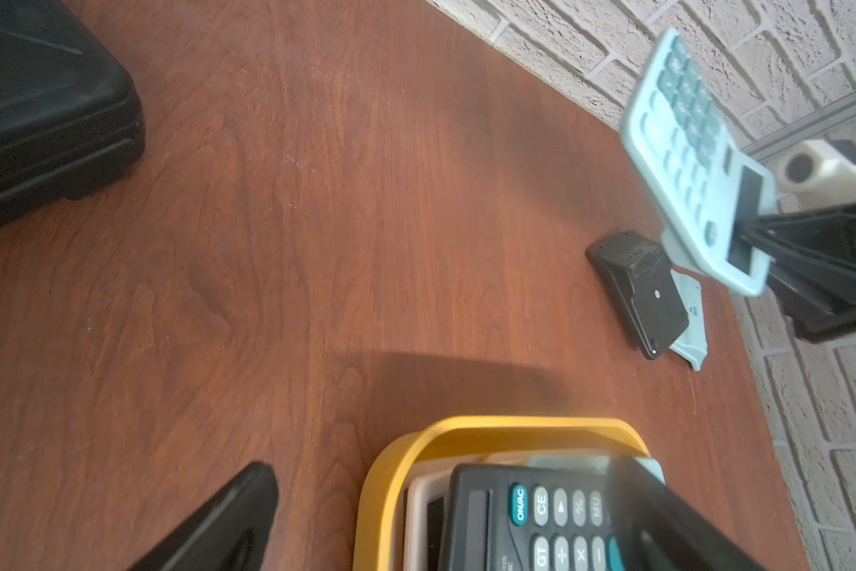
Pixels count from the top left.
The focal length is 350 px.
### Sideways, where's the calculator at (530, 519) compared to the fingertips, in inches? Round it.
right 2 inches

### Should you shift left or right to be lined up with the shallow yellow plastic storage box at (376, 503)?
left

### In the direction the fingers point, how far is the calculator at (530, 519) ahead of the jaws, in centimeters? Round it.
approximately 4 centimeters

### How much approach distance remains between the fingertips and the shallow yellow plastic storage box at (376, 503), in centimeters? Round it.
approximately 5 centimeters

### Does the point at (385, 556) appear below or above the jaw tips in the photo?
below

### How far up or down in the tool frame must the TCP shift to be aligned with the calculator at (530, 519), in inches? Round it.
down 4 inches

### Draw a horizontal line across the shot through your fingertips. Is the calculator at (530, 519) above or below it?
below

